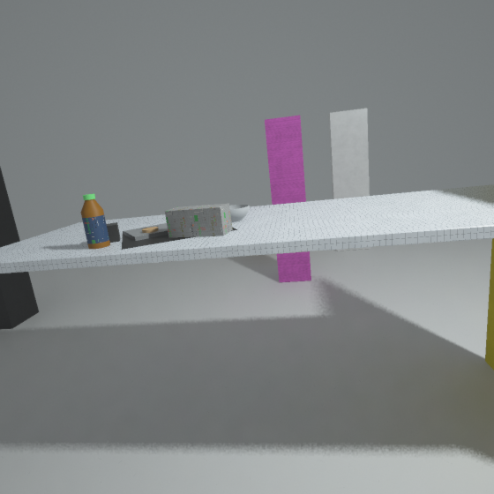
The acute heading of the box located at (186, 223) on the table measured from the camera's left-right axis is 17 degrees.
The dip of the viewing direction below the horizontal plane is 14 degrees.
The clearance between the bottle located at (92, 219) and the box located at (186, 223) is 16.5 cm.
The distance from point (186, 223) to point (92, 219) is 24.9 cm.
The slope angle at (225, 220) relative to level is 89 degrees.
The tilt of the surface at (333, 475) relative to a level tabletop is 0 degrees.
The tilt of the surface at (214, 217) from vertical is 0 degrees.
